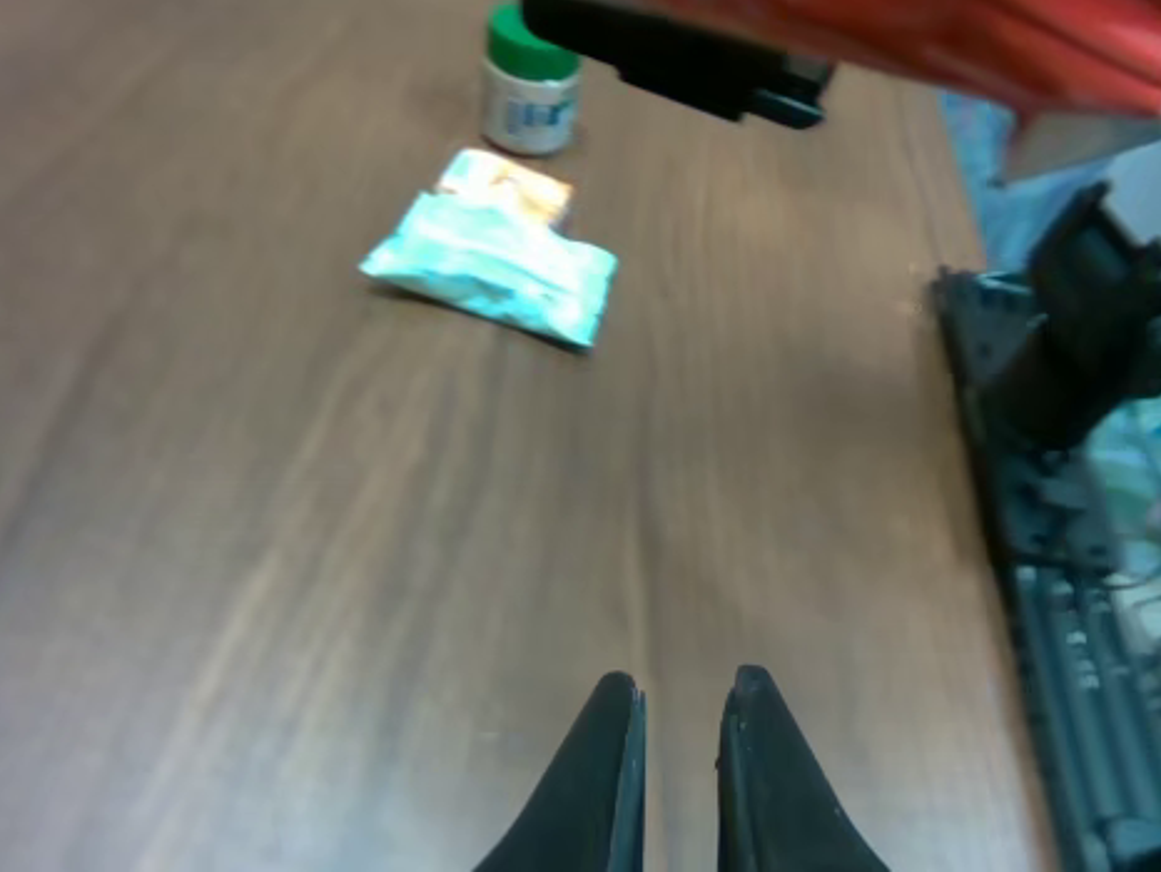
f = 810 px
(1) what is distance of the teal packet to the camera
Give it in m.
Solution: From the viewpoint of this photo, the teal packet is 0.466 metres away.
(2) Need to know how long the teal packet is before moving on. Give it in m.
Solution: The length of the teal packet is about 0.126 metres.
